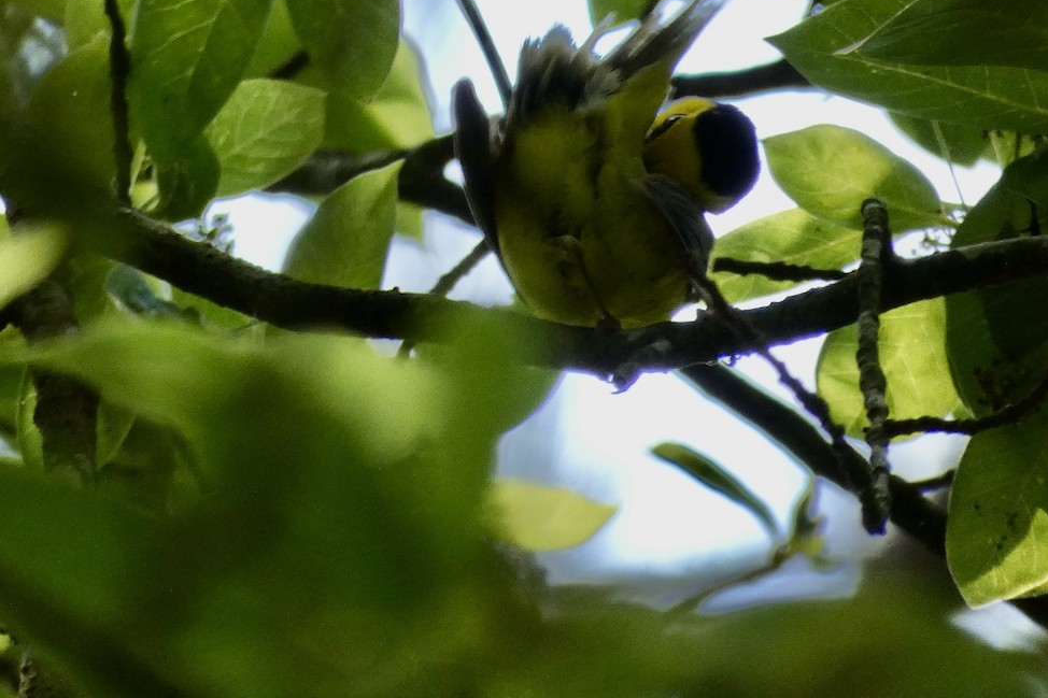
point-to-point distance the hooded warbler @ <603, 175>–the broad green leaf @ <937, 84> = 12.2 cm
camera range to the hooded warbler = 46.4 cm
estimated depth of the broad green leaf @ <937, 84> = 36.1 cm
